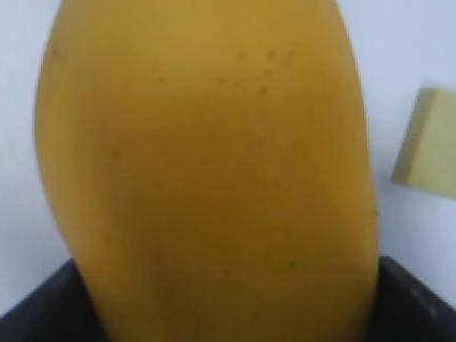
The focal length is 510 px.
Report fingertip-to-eraser range.
[1] 3.5 in
[2] 1.8 in
1
What is the full left/right, up/down, forward/back move of the jaws toward the yellow mango?
[1] left 0.2 in, up 1.8 in, back 1.2 in
[2] left 0.2 in, down 1.8 in, back 1.2 in
1
